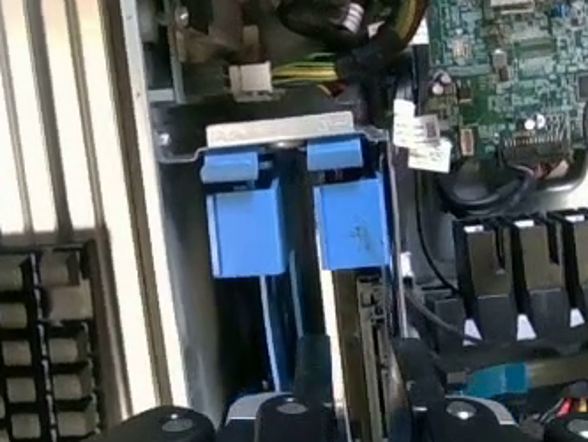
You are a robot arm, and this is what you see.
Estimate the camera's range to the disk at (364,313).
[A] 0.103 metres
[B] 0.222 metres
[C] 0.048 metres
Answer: [B] 0.222 metres
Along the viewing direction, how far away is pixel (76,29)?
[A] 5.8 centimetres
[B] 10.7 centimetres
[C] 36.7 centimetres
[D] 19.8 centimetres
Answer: [C] 36.7 centimetres
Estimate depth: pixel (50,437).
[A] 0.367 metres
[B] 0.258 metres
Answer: [A] 0.367 metres
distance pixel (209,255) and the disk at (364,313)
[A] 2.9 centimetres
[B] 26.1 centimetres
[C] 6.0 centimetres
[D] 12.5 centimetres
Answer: [C] 6.0 centimetres
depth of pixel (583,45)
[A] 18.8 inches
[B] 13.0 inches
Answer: [B] 13.0 inches
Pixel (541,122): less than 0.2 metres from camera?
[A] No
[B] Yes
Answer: [A] No
